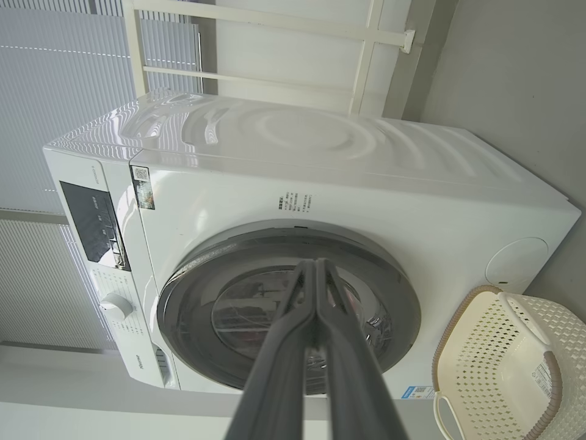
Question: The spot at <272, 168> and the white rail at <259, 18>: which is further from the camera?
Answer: the white rail at <259, 18>

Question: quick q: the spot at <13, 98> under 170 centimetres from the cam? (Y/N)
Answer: Y

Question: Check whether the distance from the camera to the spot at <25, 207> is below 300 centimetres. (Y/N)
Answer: Y

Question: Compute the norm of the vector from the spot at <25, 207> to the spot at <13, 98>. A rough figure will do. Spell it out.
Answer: forty-eight centimetres

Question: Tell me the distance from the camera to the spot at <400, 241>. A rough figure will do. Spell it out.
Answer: forty-four centimetres

